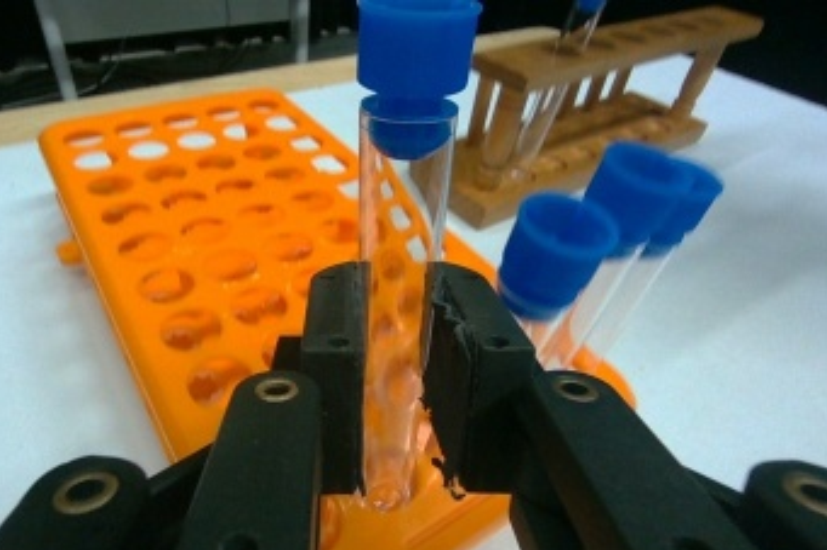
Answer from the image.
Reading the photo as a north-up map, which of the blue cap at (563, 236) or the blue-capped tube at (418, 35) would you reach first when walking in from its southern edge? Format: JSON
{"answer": "the blue cap"}
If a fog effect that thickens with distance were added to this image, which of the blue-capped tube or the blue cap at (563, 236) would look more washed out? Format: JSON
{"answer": "the blue cap"}
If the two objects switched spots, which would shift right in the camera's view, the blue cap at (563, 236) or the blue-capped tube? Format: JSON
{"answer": "the blue-capped tube"}
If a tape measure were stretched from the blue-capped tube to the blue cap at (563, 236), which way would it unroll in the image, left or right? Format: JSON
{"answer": "right"}
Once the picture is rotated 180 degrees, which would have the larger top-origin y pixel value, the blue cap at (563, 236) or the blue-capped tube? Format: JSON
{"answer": "the blue-capped tube"}
